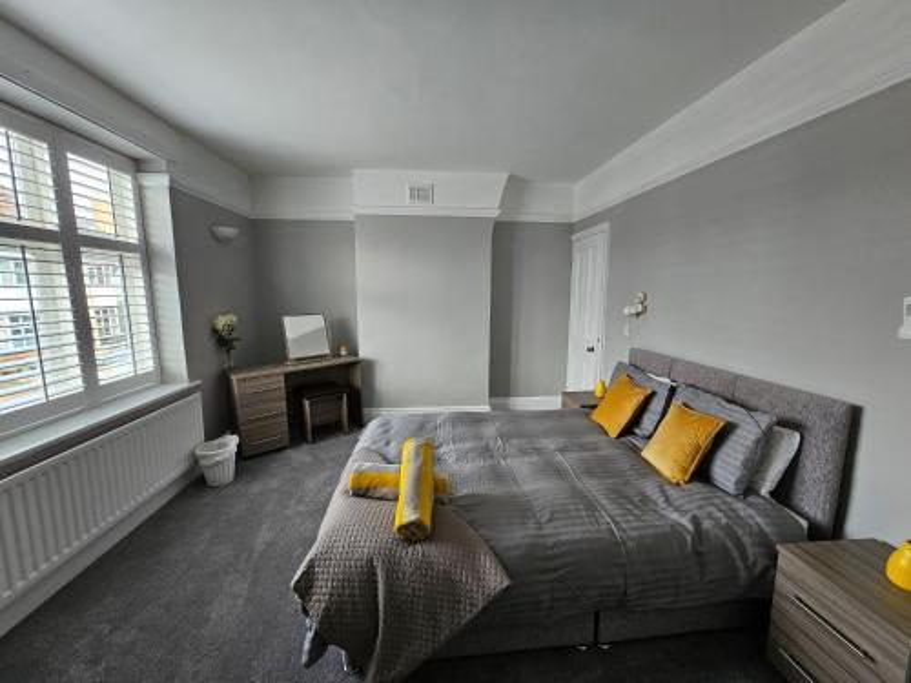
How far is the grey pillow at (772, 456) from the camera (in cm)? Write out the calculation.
Edge pixels: (789, 427), (763, 496)
Actual size ~ 34.7 cm
Size in pixels = sqrt((789 - 763)**2 + (496 - 427)**2) = 74 px
Focal length ~ 360 px
Depth = focal length * actual size / size in pixels = 360 * 34.7 / 74 = 168.8 cm
